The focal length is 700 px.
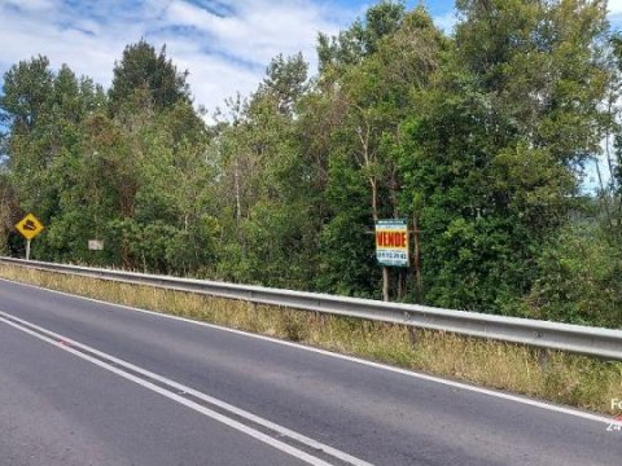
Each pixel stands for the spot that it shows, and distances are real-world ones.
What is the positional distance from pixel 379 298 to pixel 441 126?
4285 mm

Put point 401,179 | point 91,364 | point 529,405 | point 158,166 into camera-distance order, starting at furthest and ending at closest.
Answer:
1. point 158,166
2. point 401,179
3. point 91,364
4. point 529,405

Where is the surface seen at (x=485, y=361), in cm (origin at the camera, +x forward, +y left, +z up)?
(854, -210, -155)

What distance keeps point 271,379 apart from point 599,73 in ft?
26.4

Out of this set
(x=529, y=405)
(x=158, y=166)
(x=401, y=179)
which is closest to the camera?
(x=529, y=405)

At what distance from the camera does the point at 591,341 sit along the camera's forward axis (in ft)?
25.0

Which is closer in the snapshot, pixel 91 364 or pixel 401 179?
pixel 91 364

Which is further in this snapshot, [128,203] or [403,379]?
[128,203]

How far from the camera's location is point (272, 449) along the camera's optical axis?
18.2ft

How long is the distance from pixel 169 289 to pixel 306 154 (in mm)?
4800

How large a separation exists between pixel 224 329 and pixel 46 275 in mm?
14081

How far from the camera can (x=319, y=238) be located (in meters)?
17.3

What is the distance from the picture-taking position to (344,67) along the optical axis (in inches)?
802

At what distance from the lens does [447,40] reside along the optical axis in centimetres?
1555

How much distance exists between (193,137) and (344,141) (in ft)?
79.0

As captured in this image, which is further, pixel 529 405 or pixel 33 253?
pixel 33 253

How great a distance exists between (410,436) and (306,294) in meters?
6.23

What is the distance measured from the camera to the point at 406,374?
8.56m

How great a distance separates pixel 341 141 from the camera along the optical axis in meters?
16.7

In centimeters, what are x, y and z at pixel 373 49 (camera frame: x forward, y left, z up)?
(3041, -270, 792)

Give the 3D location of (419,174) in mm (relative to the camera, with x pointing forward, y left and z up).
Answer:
(14171, -2164, 1184)

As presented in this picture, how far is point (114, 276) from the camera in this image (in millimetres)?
19806

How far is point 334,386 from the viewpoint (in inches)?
311
